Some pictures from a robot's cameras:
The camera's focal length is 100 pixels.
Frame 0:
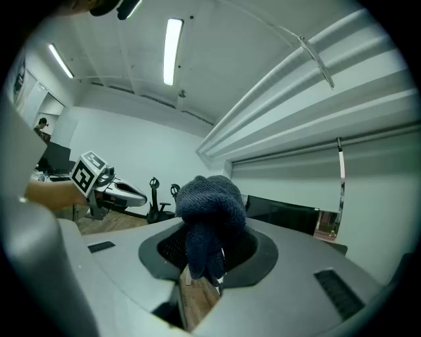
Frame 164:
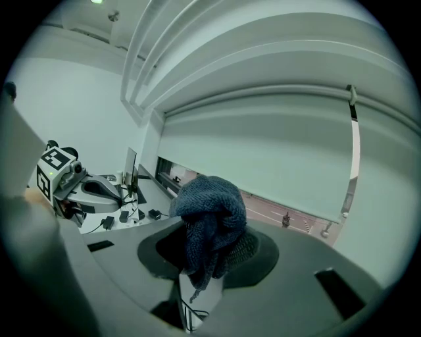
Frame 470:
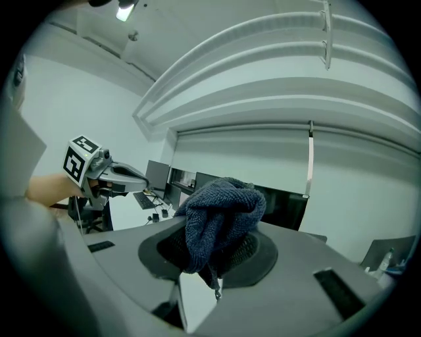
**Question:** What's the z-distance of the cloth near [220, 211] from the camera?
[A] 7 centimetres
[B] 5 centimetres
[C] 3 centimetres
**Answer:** A

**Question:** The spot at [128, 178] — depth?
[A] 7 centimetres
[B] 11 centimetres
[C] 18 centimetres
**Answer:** C

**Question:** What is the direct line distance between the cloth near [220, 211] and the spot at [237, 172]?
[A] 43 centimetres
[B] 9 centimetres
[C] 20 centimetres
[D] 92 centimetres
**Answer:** D

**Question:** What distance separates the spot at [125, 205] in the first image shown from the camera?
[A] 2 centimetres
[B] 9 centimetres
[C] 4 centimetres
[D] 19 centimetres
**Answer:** D

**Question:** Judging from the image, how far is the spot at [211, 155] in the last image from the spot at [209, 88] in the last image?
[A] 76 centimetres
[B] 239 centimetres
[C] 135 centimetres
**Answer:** A

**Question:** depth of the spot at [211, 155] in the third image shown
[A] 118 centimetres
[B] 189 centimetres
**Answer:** A

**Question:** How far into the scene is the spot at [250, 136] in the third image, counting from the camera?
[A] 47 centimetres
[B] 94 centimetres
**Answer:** B

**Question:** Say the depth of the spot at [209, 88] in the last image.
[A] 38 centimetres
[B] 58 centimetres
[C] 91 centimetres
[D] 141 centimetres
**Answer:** C

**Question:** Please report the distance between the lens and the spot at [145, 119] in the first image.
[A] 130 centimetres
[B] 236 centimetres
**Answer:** B

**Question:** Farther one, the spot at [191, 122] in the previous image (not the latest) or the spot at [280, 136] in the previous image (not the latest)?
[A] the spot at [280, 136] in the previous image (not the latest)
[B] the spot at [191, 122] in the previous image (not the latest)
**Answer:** B

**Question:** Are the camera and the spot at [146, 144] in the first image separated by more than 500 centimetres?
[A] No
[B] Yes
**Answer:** A

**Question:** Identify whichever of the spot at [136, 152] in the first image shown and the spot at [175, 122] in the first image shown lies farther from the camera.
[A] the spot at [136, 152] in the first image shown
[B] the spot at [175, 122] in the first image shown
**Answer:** B

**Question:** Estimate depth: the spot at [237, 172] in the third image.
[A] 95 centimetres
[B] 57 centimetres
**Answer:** A

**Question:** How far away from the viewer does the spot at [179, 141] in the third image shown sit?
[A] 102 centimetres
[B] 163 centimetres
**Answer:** B

